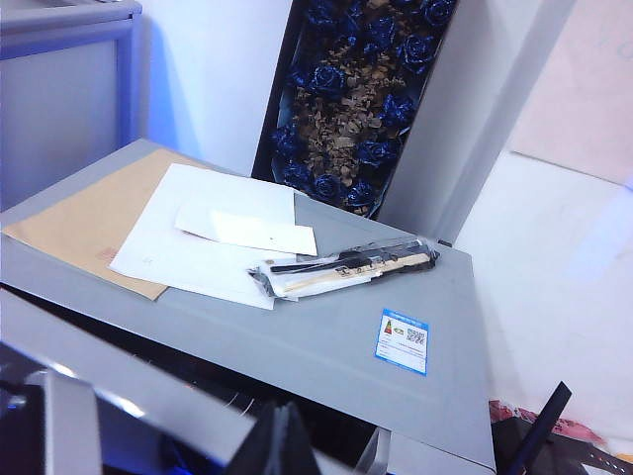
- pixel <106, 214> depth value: 432 millimeters.
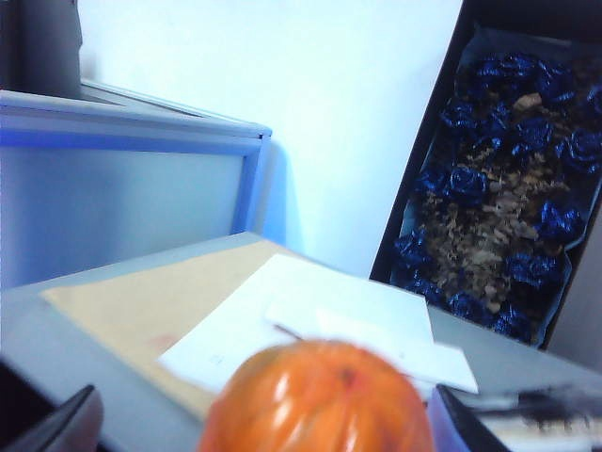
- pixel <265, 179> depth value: 801 millimeters.
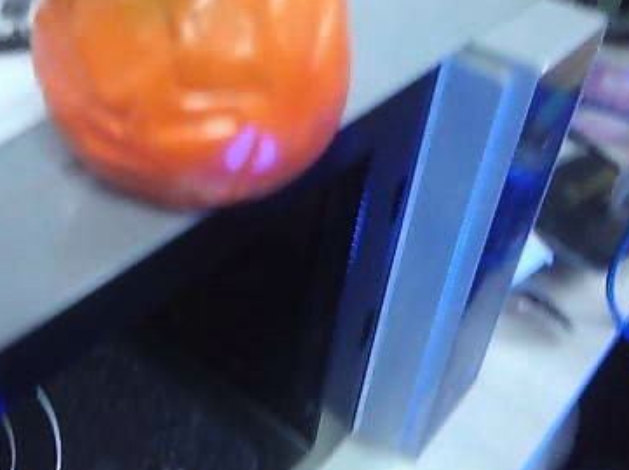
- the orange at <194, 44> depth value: 158 millimeters.
